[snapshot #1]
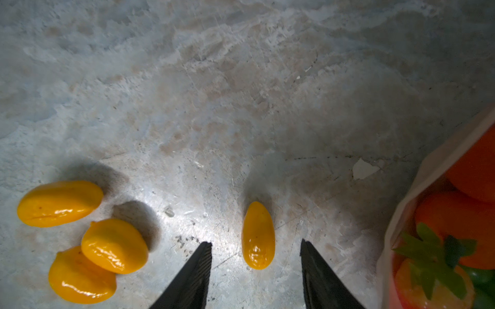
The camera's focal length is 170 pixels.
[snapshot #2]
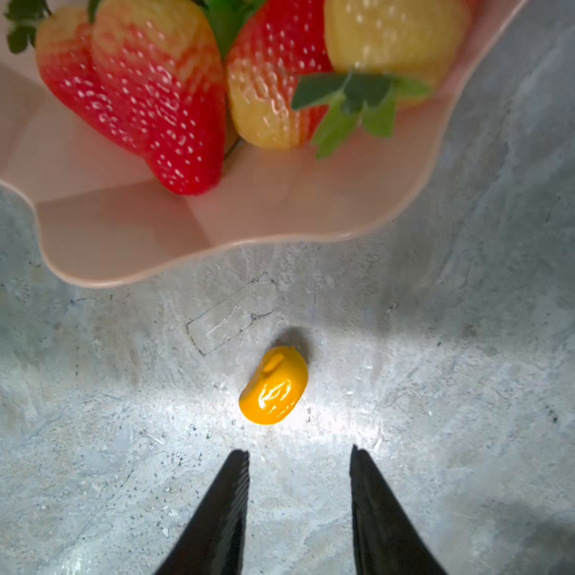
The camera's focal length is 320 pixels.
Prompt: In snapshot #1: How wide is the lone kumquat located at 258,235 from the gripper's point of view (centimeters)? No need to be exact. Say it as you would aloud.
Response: Two centimetres.

